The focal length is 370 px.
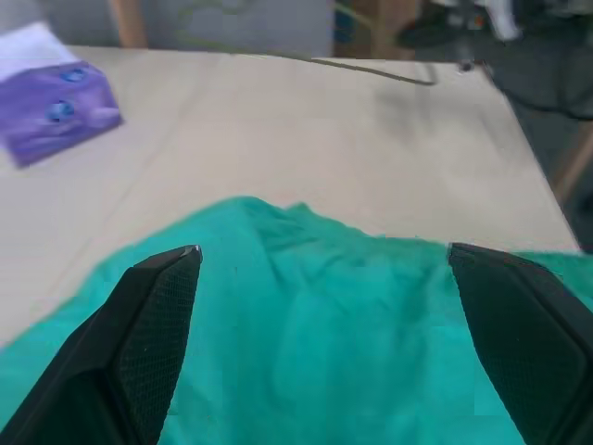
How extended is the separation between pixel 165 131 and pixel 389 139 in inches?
9.91

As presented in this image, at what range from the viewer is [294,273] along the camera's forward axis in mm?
220

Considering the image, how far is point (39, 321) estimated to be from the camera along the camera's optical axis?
21.9 cm

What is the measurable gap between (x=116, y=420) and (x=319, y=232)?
0.210 metres

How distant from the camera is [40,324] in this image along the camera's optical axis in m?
0.218

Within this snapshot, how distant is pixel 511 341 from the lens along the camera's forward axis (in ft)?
0.245

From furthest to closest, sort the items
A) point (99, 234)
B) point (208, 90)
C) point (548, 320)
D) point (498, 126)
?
point (208, 90), point (498, 126), point (99, 234), point (548, 320)

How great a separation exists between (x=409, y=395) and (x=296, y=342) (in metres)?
0.066

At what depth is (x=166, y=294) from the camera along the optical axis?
0.257 ft

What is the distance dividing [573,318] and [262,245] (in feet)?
0.595

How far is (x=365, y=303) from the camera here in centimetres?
22.2

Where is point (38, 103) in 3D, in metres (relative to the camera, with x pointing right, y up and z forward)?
(-0.260, 0.123, 0.358)

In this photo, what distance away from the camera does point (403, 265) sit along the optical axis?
0.749 feet

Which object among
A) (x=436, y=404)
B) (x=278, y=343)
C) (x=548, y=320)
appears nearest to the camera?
(x=548, y=320)

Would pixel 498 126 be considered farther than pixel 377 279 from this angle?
Yes

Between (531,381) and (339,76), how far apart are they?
49.0cm

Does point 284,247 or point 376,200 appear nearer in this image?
point 284,247

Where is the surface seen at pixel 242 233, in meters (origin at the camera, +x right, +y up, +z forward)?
(-0.035, -0.005, 0.229)

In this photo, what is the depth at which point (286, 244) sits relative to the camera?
240 mm

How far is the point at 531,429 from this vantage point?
0.069 meters

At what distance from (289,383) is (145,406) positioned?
0.456ft

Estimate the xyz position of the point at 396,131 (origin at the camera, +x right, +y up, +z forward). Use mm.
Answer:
(108, 103, 397)

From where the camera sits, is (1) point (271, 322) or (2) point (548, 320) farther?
(1) point (271, 322)
